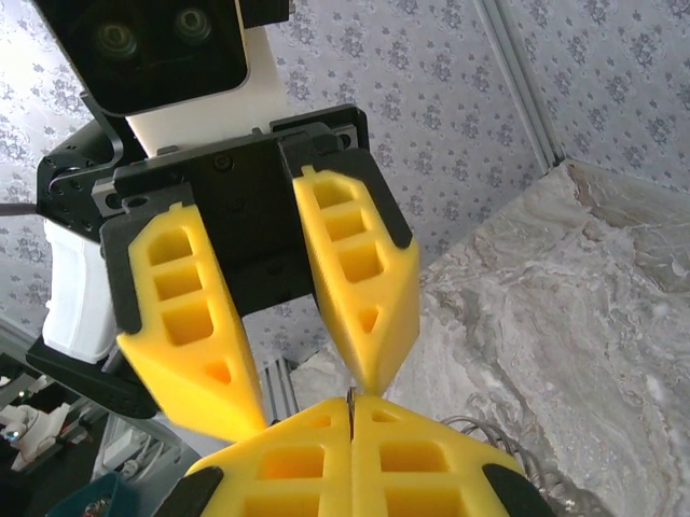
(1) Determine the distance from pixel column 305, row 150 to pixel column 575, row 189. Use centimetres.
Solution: 78.2 centimetres.
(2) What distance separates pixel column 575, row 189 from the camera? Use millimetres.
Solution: 776 millimetres.
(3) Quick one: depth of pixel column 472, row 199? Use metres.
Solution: 0.903 metres.
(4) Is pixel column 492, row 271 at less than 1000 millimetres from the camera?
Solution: Yes.
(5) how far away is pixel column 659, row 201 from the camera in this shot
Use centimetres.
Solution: 65.3 centimetres.
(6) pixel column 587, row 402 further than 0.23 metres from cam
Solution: Yes.
